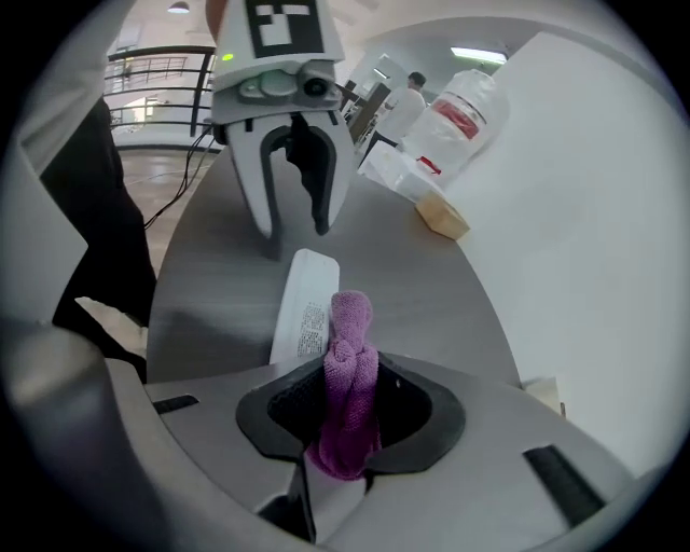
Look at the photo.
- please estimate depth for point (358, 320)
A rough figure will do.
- It's 0.09 m away.
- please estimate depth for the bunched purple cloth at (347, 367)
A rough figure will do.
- It's 0.07 m away.
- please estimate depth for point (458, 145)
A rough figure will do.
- It's 0.43 m away.
